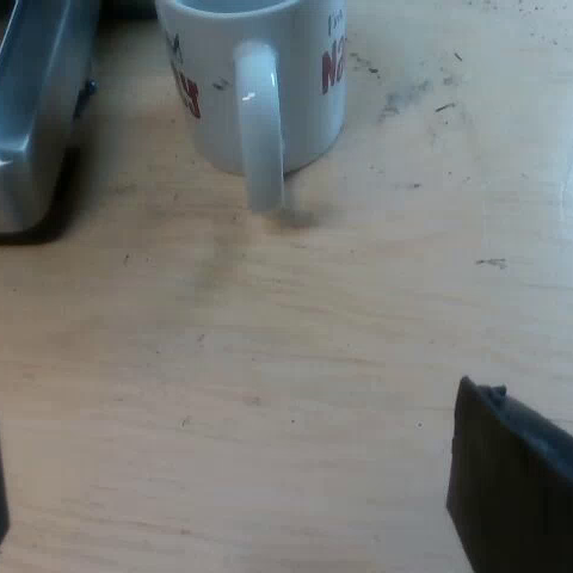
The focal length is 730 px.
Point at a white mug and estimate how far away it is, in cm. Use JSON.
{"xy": [315, 114], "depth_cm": 33.3}
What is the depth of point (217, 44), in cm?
29.1
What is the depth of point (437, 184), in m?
0.34
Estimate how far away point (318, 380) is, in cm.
29.9
